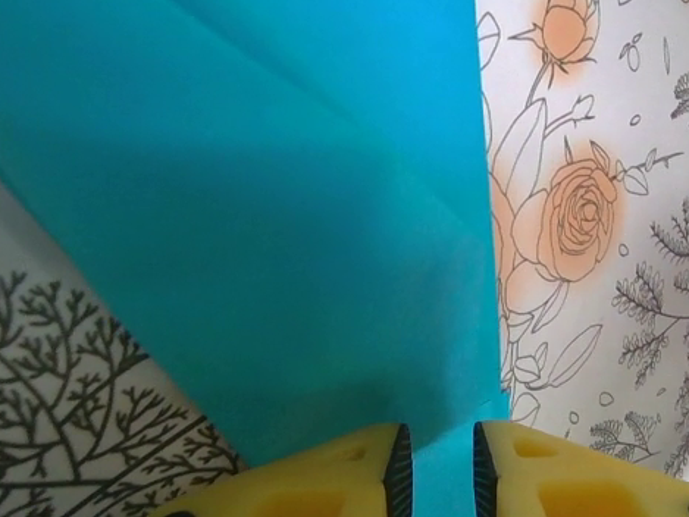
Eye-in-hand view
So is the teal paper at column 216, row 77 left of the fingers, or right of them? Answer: left
